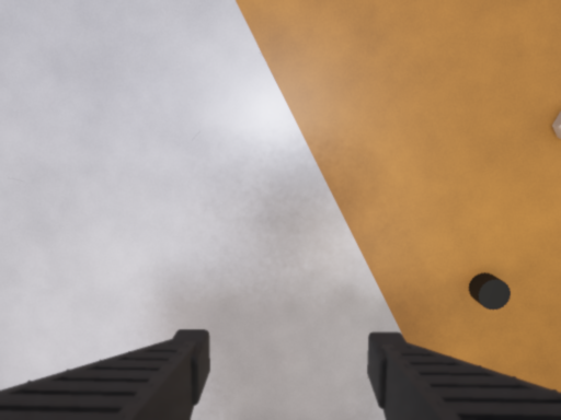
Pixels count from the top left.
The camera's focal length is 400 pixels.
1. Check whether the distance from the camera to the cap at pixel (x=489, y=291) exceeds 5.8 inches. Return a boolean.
True
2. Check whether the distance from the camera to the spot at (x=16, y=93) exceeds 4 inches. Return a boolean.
True
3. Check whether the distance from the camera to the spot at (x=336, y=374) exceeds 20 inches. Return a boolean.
False
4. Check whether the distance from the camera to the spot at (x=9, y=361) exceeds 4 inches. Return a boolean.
True
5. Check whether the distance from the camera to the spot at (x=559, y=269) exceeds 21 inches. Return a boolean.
False
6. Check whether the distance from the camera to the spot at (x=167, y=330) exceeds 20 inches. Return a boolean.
False
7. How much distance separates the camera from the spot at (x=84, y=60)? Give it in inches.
8.4 inches.
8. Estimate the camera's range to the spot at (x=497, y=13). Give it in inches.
8.2 inches.
